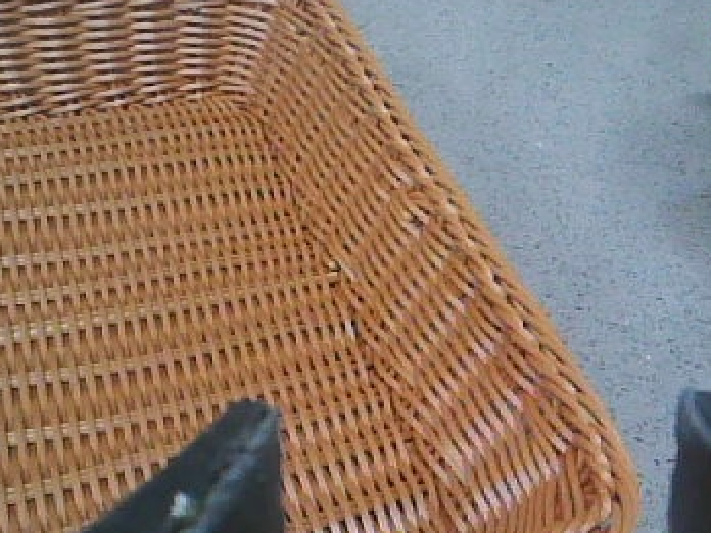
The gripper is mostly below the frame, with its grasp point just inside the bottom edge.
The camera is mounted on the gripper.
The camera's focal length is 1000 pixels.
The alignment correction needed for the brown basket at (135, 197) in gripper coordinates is 131 mm left and 58 mm down.
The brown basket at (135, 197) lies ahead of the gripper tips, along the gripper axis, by 288 mm.
